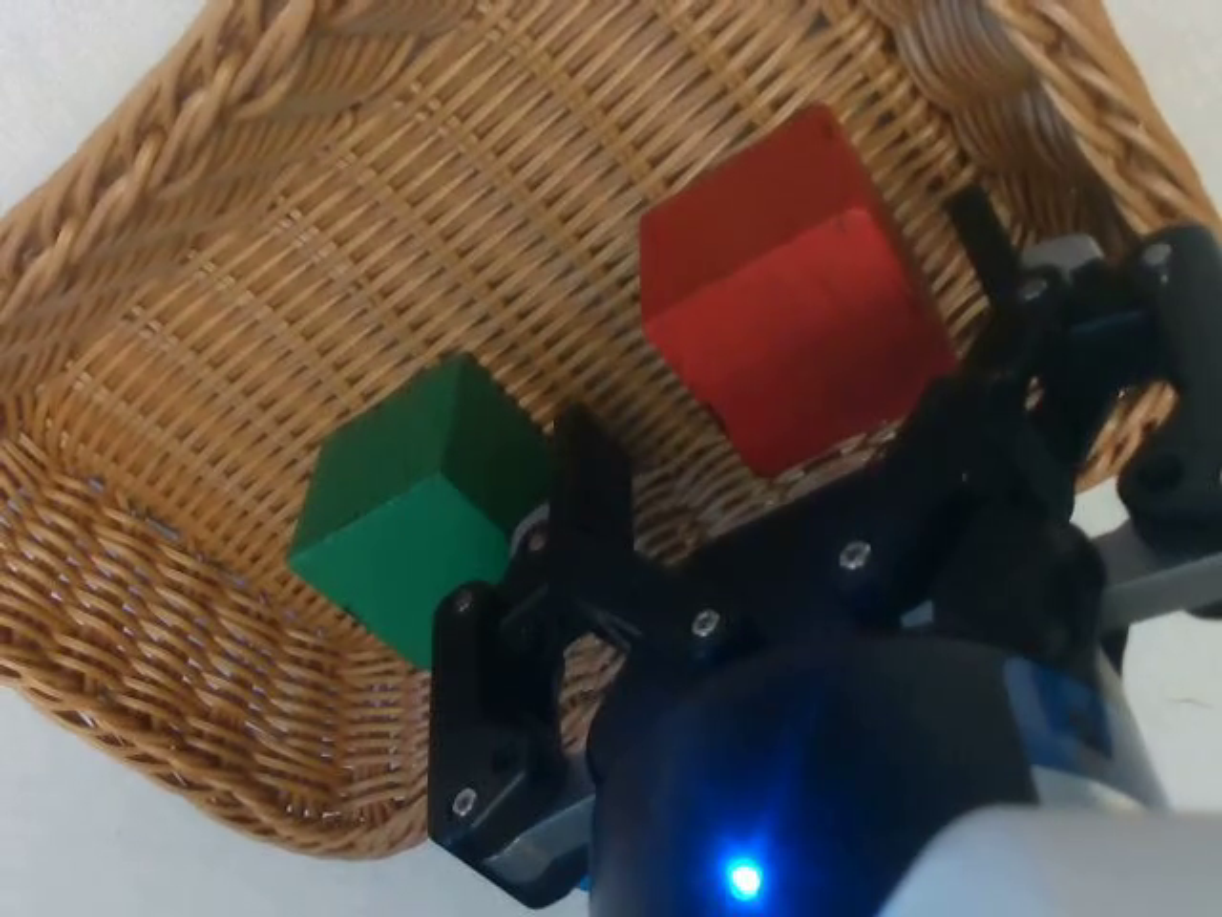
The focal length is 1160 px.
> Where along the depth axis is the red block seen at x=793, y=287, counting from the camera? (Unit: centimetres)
Around 23.2 centimetres
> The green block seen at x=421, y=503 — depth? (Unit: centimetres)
Around 26.5 centimetres
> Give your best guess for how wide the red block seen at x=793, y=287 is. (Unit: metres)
Around 0.052 metres
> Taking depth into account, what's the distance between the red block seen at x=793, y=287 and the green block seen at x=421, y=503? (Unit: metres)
Around 0.097 metres
